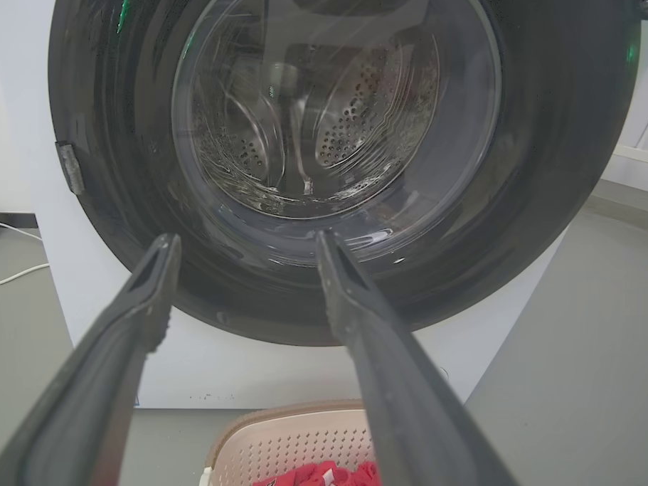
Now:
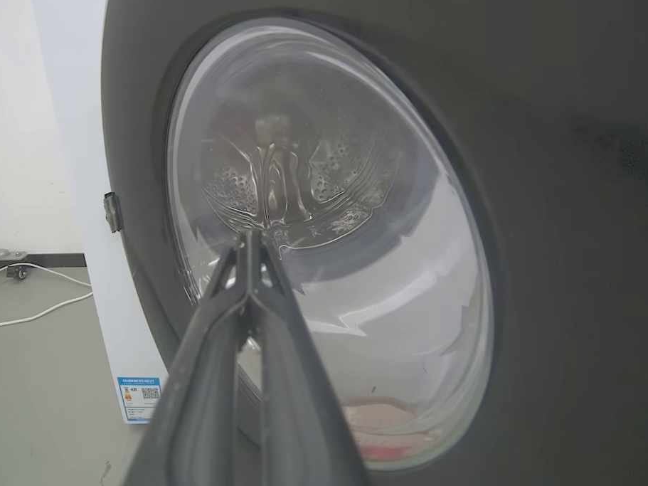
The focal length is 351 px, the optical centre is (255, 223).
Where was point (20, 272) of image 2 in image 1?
out of view
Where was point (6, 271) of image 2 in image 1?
out of view
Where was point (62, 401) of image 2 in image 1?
[24, 378]
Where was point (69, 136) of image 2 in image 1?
[6, 58]
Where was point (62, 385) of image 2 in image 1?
[27, 360]
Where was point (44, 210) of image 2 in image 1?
[15, 165]
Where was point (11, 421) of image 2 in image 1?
out of view
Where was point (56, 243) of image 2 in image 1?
[29, 201]
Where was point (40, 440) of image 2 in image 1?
out of view
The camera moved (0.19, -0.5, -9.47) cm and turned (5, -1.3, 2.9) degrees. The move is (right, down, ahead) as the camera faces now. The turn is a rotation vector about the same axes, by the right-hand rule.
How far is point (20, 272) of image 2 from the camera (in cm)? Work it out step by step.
In image 1: out of view, so can't triangulate
Depth by eye ≈ 112.1 cm
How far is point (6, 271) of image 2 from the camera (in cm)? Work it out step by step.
In image 1: out of view, so can't triangulate
Depth by eye ≈ 112.6 cm
